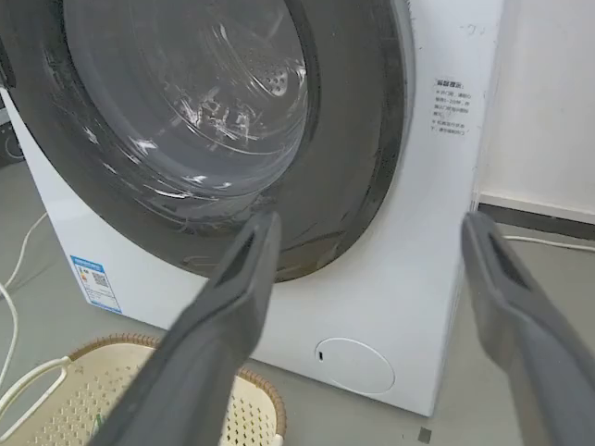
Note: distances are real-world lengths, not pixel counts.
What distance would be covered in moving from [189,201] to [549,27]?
0.674 metres

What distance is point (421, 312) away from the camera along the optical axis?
50.6 cm

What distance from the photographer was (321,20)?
0.345 metres

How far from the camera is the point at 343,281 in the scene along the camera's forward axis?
0.532 metres

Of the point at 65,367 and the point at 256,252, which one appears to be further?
the point at 65,367

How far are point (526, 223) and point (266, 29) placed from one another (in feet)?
2.498

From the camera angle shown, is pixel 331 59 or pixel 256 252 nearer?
pixel 256 252

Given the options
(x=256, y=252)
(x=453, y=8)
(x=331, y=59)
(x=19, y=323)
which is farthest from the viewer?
(x=19, y=323)

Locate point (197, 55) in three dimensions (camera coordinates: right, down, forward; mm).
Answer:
(-107, -183, 502)

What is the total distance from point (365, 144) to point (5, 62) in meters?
0.431

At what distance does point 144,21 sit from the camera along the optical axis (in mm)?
509

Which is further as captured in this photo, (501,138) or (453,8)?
(501,138)

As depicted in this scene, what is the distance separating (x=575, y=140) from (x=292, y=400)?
697 mm

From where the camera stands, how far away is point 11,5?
505 millimetres

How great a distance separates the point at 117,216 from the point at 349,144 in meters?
0.338

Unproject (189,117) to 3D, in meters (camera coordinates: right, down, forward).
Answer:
(-0.129, -0.129, 0.563)

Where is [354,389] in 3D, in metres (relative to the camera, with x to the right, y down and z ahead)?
(0.081, 0.232, 0.646)

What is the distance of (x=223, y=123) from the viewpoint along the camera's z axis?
0.539 meters

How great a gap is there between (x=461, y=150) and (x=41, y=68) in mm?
474

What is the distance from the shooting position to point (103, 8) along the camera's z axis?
0.513 meters

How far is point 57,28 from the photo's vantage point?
52.2 cm

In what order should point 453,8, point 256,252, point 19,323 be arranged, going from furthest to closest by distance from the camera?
1. point 19,323
2. point 453,8
3. point 256,252

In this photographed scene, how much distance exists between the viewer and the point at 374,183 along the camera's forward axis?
0.385m
